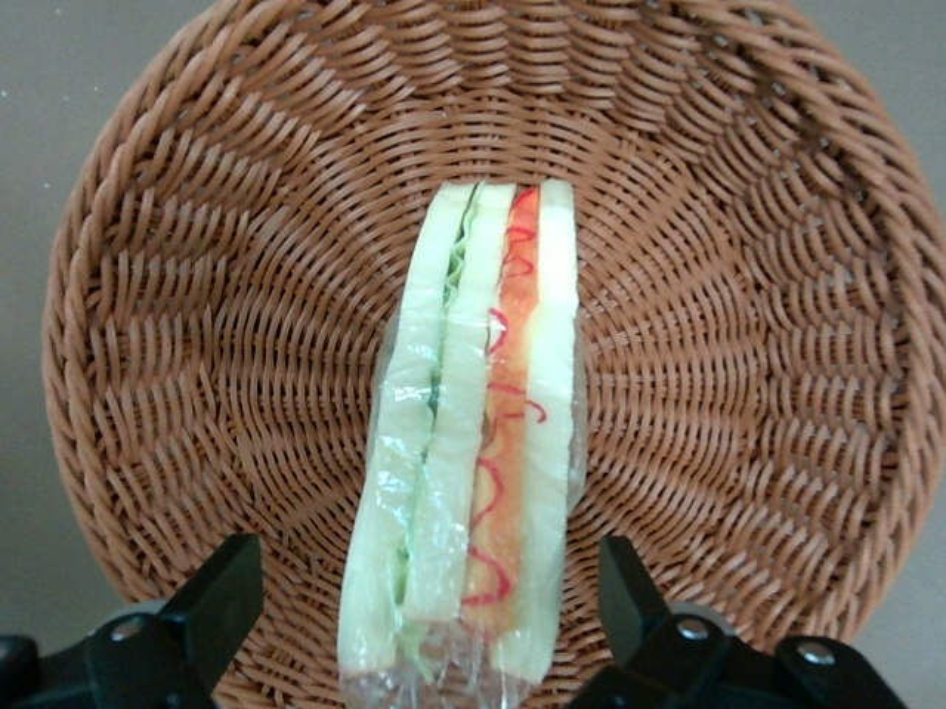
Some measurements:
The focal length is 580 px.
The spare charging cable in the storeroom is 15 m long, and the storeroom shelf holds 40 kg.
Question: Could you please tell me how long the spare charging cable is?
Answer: 15 m

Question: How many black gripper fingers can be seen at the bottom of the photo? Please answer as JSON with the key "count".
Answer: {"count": 2}

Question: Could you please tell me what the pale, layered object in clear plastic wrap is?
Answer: It is a wrapped sandwich.

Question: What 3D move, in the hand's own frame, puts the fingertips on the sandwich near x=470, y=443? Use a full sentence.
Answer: Relative to the gripper's fingertips, the sandwich near x=470, y=443 is positioned 11 mm to the right, 36 mm up and 19 mm back.

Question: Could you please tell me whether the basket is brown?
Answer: Yes, it is.

